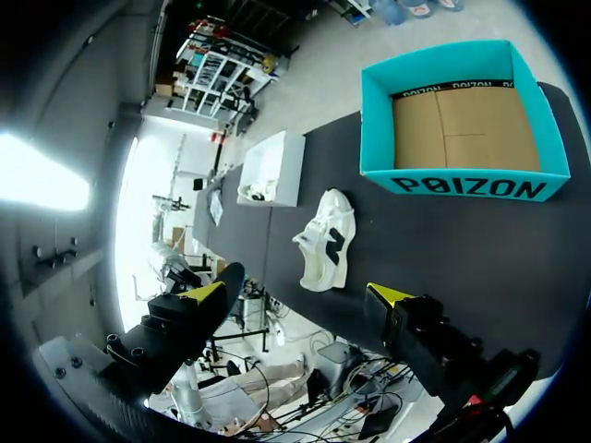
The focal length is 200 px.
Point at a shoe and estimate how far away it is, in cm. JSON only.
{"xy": [325, 239], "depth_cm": 49.7}
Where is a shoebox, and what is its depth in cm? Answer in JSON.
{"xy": [431, 105], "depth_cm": 34.6}
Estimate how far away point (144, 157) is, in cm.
361.2
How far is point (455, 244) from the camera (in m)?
0.30
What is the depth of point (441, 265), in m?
0.32
